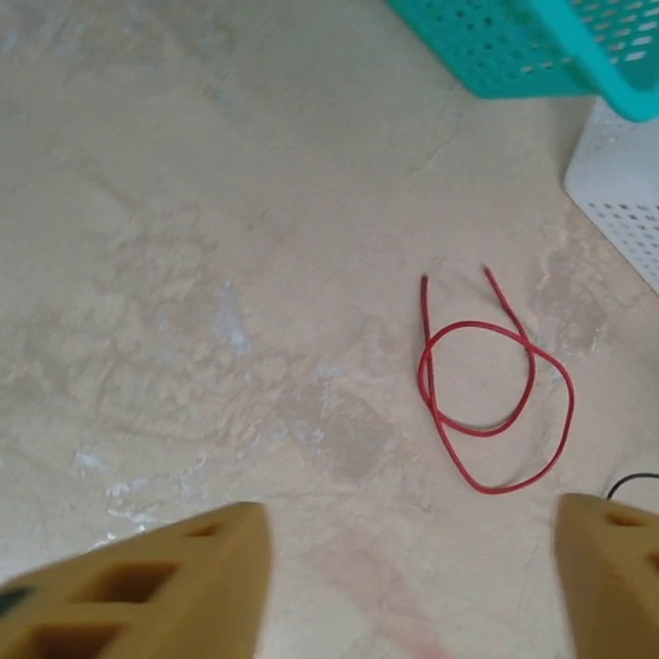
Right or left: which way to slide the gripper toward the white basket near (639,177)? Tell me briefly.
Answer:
Right!
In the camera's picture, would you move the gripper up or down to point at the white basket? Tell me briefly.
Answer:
The gripper should go up.
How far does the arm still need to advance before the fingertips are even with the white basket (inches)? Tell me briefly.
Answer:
Roughly 9.2 inches.
